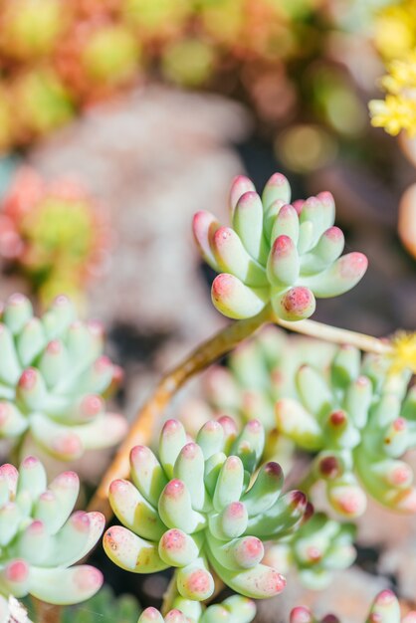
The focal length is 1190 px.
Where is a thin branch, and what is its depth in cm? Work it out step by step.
Pixel: (199, 365)
Edge pixels: (89, 506), (312, 320)
Apparent span = sqrt((312 - 89)^2 + (506 - 320)^2) = 290 px
Actual span ≈ 7.6 cm
Depth = focal length * actual span / apparent span = 1190 * 7.6 / 290 = 31.2 cm
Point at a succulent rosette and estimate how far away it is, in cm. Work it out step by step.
Pixel: (203, 511)
Edge pixels: (113, 511), (305, 509)
Apparent span = sqrt((305 - 113)^2 + (511 - 509)^2) = 192 px
Actual span ≈ 4.4 cm
Depth = focal length * actual span / apparent span = 1190 * 4.4 / 192 = 27.3 cm
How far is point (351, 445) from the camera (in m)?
0.309
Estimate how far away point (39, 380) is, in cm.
30.4
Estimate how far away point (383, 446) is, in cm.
30.2
